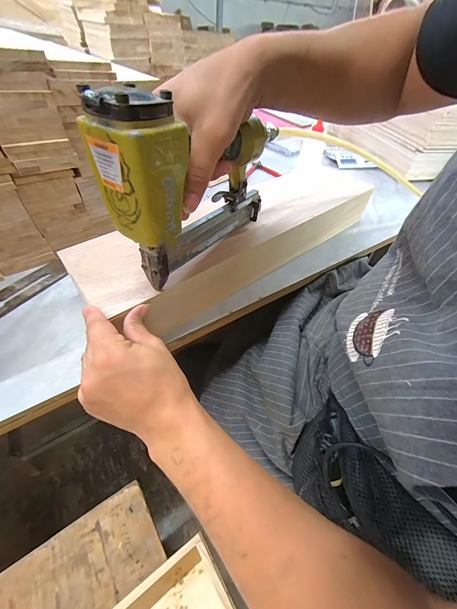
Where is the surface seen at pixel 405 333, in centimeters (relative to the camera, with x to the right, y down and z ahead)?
(14.3, 2.3, 20.6)

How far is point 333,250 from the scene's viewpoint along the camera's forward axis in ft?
1.626

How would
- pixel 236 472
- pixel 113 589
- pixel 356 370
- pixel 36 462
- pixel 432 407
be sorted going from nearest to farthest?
1. pixel 432 407
2. pixel 236 472
3. pixel 356 370
4. pixel 113 589
5. pixel 36 462

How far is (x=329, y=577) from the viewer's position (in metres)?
0.148

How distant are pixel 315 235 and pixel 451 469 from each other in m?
0.394

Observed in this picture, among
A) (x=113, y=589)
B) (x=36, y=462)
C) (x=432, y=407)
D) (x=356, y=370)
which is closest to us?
(x=432, y=407)

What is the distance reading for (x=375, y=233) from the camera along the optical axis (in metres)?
0.549

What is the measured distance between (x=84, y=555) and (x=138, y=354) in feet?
1.237

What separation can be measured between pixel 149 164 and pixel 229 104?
8.9cm

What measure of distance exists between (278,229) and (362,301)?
0.549 feet

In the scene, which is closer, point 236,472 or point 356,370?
point 236,472

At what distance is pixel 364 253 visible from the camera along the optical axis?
51.6 cm

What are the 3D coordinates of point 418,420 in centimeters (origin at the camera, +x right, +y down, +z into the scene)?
(12.3, 7.5, 16.4)

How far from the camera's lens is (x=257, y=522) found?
0.545ft

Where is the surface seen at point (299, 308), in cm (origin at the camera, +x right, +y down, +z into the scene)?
(11.9, 0.7, 42.6)

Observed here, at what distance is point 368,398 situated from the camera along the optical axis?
0.226 meters

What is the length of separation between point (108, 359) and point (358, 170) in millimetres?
880

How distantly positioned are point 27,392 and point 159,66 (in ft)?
2.043

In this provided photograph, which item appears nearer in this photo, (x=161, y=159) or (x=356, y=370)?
(x=161, y=159)

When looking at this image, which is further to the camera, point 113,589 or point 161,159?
point 113,589

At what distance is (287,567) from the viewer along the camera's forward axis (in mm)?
154

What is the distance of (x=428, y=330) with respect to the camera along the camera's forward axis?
0.198 metres

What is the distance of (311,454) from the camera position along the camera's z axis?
12.88 inches
